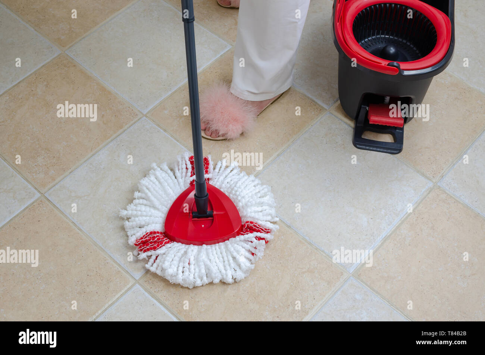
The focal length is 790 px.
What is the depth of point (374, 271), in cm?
172.7
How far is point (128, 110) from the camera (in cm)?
195.1
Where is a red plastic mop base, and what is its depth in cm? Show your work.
Location: (203, 226)
Endpoints: (165, 223), (239, 216)
Size in the image = √((239 − 165)² + (223 − 216)²) = 74 px
True size ≈ 16.2 cm
Depth = focal length × true size ÷ size in the image = 790 × 16.2 ÷ 74 = 172.9 cm
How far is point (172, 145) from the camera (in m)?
1.896
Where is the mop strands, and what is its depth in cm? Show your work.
Location: (200, 248)
Endpoints: (119, 214), (277, 226)
Size in the image = √((277 − 119)² + (226 − 214)²) = 158 px
True size ≈ 34.1 cm
Depth = focal length × true size ÷ size in the image = 790 × 34.1 ÷ 158 = 170.5 cm
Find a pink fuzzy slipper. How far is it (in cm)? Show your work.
Location: (225, 112)
Endpoints: (202, 93), (248, 130)
Size in the image = √((248 − 202)² + (130 − 93)²) = 59 px
True size ≈ 14.2 cm
Depth = focal length × true size ÷ size in the image = 790 × 14.2 ÷ 59 = 190.1 cm
